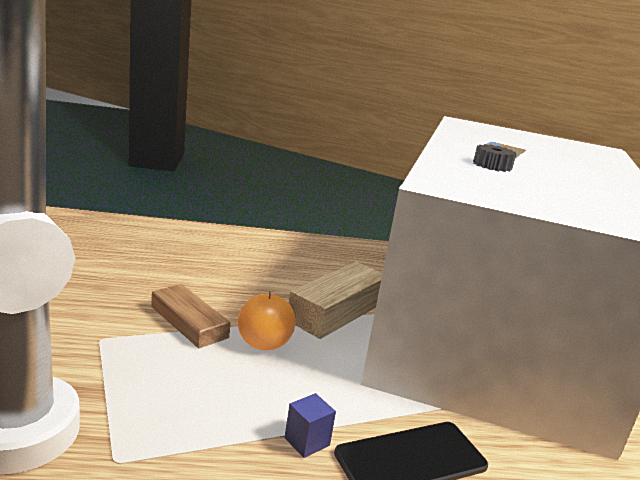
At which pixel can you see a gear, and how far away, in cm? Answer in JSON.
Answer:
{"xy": [494, 158], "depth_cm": 73.7}

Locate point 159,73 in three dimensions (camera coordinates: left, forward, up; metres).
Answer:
(0.911, 3.427, 0.945)

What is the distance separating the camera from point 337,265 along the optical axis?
1019 mm

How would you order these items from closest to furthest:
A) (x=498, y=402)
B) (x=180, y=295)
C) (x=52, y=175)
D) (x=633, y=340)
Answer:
1. (x=633, y=340)
2. (x=498, y=402)
3. (x=180, y=295)
4. (x=52, y=175)

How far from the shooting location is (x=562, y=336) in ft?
2.055

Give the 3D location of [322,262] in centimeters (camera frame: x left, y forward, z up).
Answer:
(-0.4, 102.2, -3.8)

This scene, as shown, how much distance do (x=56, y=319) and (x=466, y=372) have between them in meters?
0.506

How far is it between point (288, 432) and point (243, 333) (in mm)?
161

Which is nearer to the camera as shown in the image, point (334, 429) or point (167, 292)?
point (334, 429)

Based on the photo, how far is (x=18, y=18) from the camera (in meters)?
0.414

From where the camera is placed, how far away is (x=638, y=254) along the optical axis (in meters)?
0.577

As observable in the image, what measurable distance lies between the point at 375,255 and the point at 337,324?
0.283m

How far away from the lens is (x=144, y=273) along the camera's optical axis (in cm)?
90.3

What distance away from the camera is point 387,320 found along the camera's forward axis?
678 millimetres

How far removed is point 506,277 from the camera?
0.622 meters

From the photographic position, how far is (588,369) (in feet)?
2.069

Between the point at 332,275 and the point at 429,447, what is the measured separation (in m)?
0.310

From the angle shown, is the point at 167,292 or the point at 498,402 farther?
the point at 167,292
